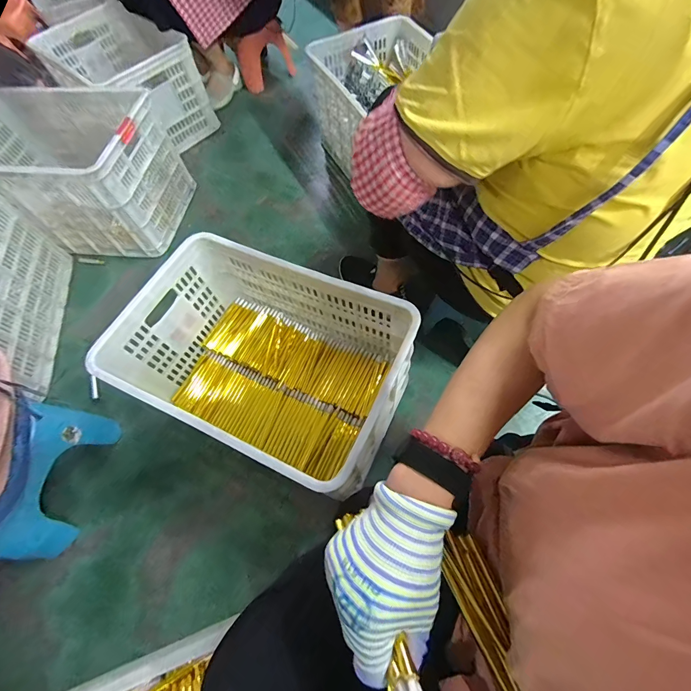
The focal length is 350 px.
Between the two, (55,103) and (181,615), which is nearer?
(181,615)

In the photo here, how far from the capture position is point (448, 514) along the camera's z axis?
0.279m

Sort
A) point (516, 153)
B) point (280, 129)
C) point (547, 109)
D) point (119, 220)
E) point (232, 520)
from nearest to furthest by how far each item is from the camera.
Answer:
point (547, 109) → point (516, 153) → point (232, 520) → point (119, 220) → point (280, 129)

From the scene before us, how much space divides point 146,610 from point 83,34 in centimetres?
192.4

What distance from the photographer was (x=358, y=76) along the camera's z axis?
3.791 feet

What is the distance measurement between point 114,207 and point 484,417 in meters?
1.078

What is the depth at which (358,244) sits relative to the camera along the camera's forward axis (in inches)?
42.26

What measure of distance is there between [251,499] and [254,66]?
1.692m

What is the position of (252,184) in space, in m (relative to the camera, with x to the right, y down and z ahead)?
(-0.329, -0.575, 1.285)

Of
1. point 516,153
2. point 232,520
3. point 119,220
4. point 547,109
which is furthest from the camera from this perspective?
point 119,220

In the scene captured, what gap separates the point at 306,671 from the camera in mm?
322

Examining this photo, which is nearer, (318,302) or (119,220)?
(318,302)

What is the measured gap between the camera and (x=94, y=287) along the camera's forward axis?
110.5cm

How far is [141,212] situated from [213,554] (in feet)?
3.053

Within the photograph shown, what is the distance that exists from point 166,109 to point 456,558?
155.5 centimetres

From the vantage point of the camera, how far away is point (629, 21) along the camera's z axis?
25.8 cm

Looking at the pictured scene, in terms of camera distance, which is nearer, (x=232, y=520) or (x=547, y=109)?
(x=547, y=109)

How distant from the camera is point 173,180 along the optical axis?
118.1cm

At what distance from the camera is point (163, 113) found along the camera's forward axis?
125.2 centimetres

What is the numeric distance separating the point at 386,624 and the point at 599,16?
1.563 feet

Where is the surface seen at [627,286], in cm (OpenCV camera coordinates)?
(17.4, -3.6, 21.1)

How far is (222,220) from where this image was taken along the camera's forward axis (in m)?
1.204

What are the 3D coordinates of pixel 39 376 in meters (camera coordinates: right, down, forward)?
(-0.784, 0.082, 0.934)
